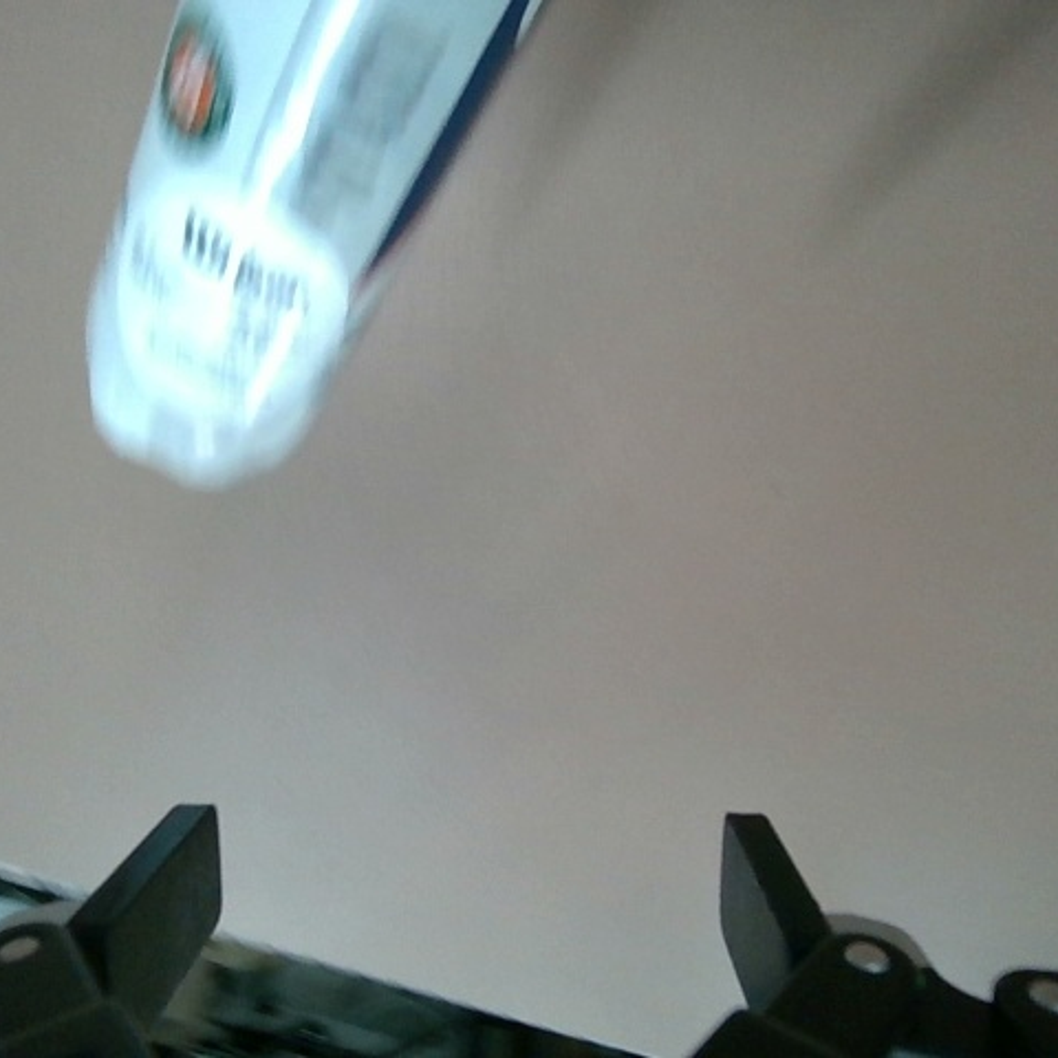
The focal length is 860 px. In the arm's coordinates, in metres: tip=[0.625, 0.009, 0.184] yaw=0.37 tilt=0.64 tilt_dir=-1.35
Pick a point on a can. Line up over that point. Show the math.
Can: pixel (256, 219)
Spot straight below the gripper: (551, 359)
Gap right in the picture ≈ -0.066 m
Gap up in the picture ≈ 0.079 m
Picture right, in the arm's axes = (cos(yaw), sin(yaw)) = (cos(0.37), sin(0.37)) = (0.932, 0.362)
Picture up, in the arm's axes = (-sin(yaw), cos(yaw)) = (-0.362, 0.932)
Move = gap right × picture right + gap up × picture up = -0.066 × (0.932, 0.362) + 0.079 × (-0.362, 0.932) = (-0.090, 0.050) m
Goal = tip + move = (0.625, 0.009) + (-0.090, 0.050) = (0.535, 0.059) m
Length of the move = √((-0.090)² + 0.050²) = 0.103 m
Lined up before the move (within 0.02 m)? 0.103 ≥ 0.02, so no
